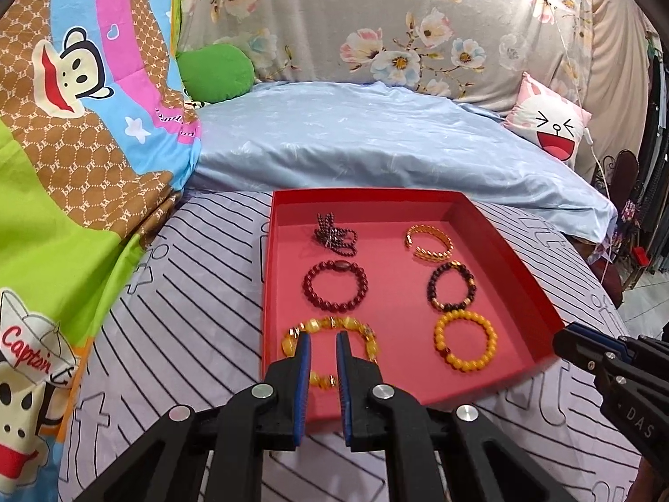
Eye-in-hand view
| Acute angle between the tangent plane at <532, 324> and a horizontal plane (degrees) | 87 |
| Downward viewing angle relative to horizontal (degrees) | 41 |
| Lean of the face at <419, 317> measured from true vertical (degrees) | 90 |
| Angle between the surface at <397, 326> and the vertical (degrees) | 89 |
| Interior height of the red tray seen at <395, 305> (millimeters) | 44 |
